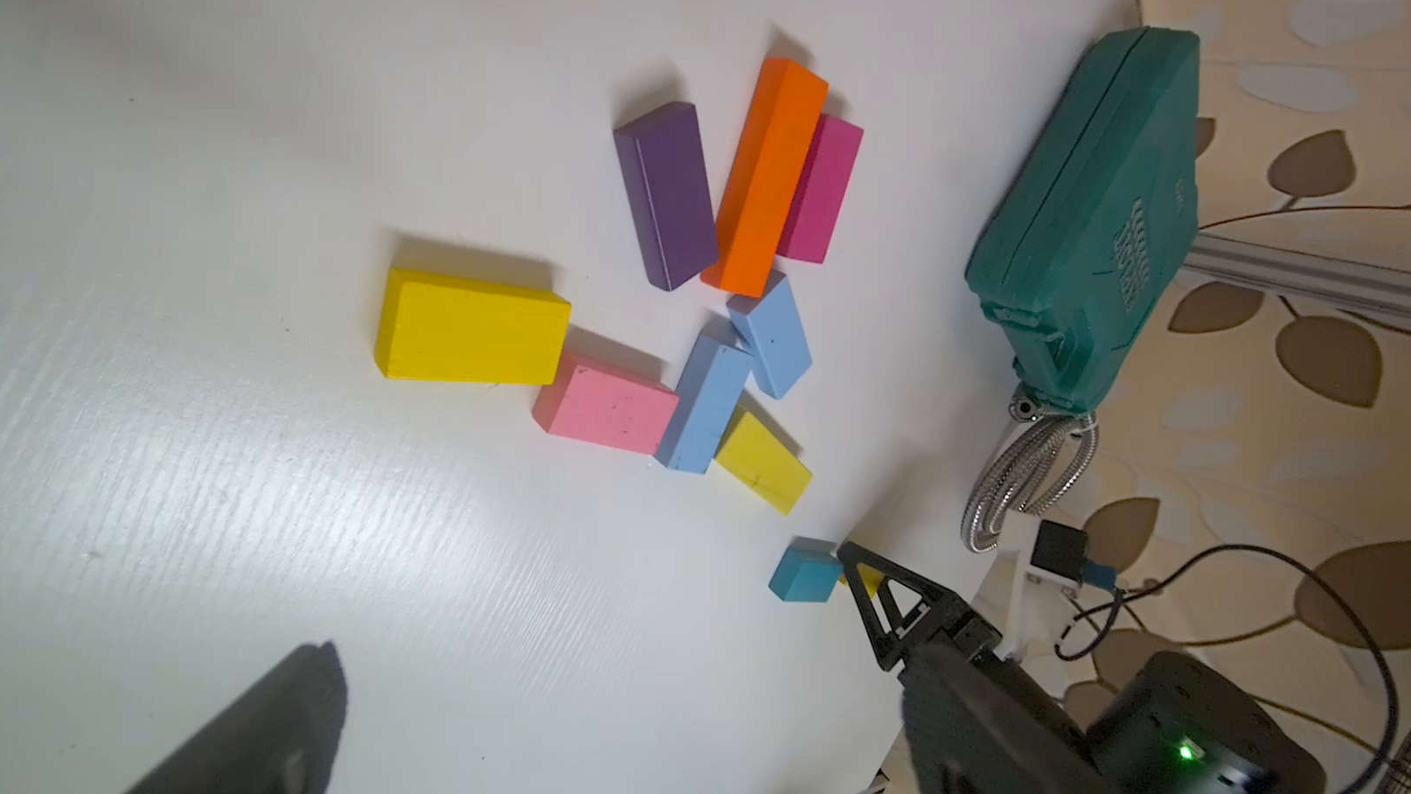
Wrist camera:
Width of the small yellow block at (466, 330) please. About 31 mm.
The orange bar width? About 30 mm.
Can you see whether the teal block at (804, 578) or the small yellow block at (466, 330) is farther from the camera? The teal block.
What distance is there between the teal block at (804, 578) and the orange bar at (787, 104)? About 281 mm.
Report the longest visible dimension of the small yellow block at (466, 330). About 60 mm.
